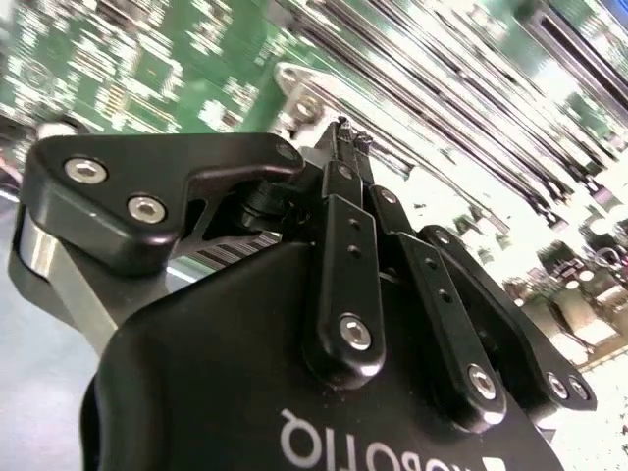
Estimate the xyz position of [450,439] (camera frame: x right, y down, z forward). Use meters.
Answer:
(0.025, 0.037, 0.070)

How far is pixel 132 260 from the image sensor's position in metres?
0.074

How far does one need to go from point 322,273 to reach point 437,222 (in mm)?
130

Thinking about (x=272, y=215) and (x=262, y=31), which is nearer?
(x=272, y=215)

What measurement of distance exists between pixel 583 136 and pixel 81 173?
18.5 cm

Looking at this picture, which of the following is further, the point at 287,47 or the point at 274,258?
the point at 287,47

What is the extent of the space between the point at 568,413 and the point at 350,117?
0.122 metres

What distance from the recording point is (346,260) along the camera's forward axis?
86mm

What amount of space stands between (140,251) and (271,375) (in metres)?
0.033

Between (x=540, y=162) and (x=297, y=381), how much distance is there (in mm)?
158

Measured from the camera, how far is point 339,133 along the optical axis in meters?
0.153

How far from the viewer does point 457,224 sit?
195mm

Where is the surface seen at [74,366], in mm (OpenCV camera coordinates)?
(-171, 95, 277)

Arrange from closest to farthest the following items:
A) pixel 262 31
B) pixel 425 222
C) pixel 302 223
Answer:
pixel 302 223 < pixel 262 31 < pixel 425 222

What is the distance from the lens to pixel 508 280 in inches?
8.59

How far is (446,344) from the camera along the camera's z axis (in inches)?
3.11

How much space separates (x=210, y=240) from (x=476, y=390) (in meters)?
0.072

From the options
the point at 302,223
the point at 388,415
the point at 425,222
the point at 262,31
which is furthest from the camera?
the point at 425,222

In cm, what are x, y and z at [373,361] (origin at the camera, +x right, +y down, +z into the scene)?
(1.1, 2.2, 6.7)

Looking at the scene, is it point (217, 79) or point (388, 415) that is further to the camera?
point (217, 79)

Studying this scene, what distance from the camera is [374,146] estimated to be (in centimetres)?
16.7

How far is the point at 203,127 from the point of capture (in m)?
0.168

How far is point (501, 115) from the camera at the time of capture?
0.520ft
